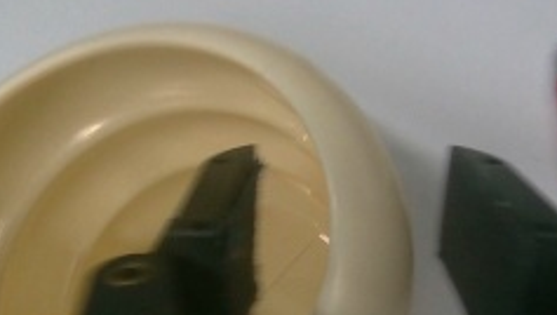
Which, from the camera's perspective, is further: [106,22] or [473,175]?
[106,22]

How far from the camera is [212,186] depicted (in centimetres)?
8.4

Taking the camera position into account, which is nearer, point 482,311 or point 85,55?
point 482,311

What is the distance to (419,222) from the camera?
178mm

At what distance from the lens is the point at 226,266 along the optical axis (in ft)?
0.236

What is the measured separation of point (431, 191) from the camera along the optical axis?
0.597ft

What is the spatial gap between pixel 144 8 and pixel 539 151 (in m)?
0.184

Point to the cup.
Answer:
[158,222]

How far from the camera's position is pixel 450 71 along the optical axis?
202 millimetres

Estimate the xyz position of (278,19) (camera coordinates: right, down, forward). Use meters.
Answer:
(0.000, -0.061, 0.228)

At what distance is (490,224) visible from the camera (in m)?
0.080

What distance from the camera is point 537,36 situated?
20.2cm

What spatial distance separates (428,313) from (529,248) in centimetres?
10.3

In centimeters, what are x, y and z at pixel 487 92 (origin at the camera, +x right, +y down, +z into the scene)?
(8.1, -2.5, 19.5)

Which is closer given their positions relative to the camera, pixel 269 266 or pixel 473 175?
pixel 473 175

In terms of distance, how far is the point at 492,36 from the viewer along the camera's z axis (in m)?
0.205

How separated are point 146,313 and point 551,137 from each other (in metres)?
0.170
